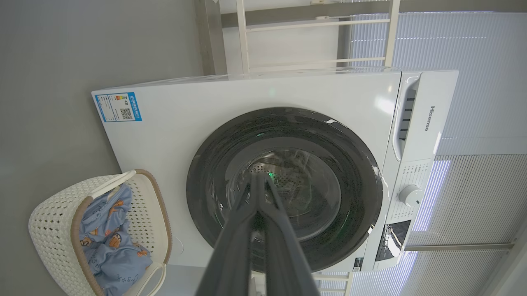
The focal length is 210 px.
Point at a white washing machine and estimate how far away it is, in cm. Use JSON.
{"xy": [335, 128], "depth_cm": 39.9}
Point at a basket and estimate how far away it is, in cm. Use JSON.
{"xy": [55, 218], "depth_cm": 33.5}
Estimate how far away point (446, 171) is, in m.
1.200
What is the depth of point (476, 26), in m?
0.896
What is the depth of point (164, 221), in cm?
54.9
